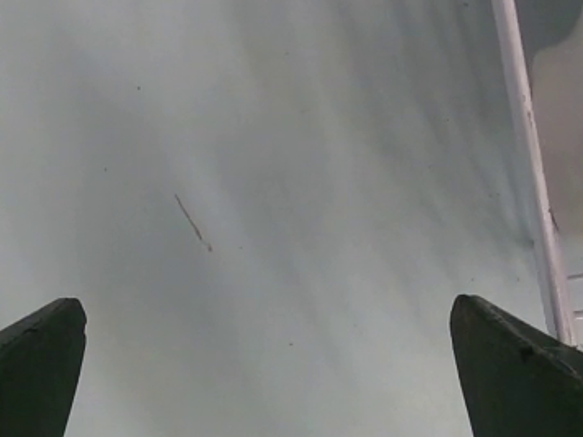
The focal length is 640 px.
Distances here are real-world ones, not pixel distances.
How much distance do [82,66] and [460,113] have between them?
134mm

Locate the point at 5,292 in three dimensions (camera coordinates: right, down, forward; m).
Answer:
(-0.114, 0.029, 0.252)

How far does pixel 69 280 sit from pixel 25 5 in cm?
10.3

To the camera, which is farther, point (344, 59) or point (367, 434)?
point (367, 434)

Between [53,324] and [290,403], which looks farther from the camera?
[290,403]

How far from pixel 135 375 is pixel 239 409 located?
0.142ft

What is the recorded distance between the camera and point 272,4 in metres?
0.217

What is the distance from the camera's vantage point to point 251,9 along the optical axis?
218mm

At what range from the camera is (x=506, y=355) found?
0.373ft

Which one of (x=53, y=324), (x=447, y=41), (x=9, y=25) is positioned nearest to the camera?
(x=53, y=324)

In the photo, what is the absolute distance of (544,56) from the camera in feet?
0.672

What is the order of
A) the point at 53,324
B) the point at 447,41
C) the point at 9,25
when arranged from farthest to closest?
the point at 9,25 → the point at 447,41 → the point at 53,324

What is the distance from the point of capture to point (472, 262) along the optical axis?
22.0 centimetres

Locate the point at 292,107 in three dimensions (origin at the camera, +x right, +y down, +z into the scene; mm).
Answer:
(0, -38, 222)

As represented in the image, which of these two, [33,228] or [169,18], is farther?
[33,228]

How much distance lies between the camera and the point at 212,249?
0.770ft

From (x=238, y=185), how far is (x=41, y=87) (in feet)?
0.269

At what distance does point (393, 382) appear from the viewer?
0.761ft

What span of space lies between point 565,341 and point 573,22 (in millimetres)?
103

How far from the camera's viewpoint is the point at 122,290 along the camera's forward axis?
0.243 m

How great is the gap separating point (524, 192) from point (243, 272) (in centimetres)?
10.1

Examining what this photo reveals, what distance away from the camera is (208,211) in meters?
0.233

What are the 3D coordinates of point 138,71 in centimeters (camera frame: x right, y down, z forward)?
(-5.5, -5.3, 22.8)
